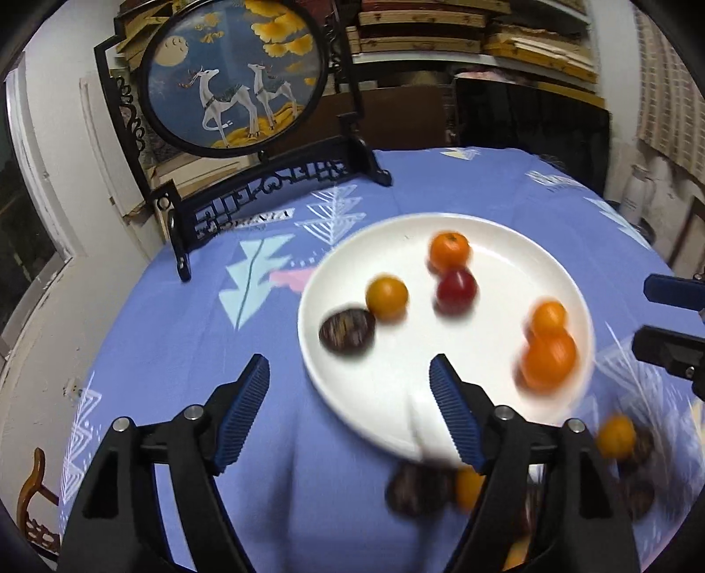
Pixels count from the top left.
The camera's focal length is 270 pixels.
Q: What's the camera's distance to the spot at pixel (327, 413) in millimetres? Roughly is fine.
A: 187
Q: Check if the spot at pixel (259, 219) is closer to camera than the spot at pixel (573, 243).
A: no
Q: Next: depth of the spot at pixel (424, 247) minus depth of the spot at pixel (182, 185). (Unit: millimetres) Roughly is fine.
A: -790
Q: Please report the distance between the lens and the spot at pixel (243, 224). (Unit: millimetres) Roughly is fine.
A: 433
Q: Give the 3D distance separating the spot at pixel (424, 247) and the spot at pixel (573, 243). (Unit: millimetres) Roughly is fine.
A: 219
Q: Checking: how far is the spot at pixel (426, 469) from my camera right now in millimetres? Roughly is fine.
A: 130
